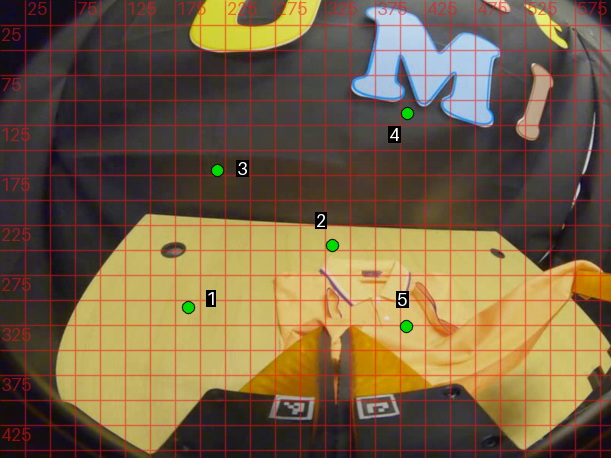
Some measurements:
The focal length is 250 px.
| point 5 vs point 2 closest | point 5 |
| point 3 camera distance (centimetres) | 54 |
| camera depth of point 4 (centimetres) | 46 |
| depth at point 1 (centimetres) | 36 |
